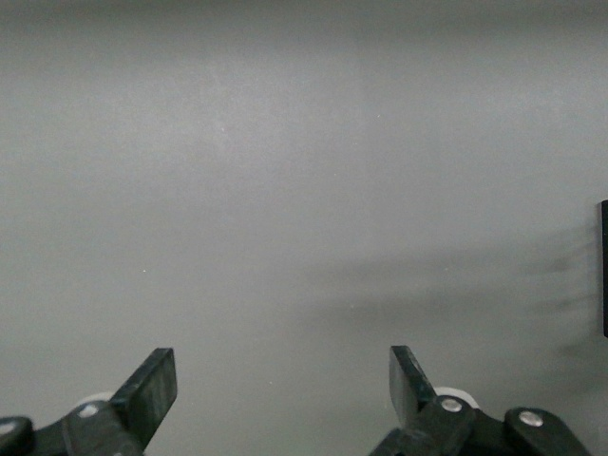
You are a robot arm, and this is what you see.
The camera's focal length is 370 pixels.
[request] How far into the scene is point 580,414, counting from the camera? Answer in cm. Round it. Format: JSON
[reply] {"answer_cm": 62}
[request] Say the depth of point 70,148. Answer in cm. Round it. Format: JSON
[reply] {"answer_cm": 54}
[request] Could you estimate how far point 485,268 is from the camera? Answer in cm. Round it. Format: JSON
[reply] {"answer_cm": 58}
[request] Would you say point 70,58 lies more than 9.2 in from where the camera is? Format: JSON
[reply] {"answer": true}
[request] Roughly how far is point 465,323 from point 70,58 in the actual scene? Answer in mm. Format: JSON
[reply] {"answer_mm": 718}
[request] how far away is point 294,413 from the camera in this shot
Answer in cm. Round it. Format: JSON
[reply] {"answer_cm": 61}
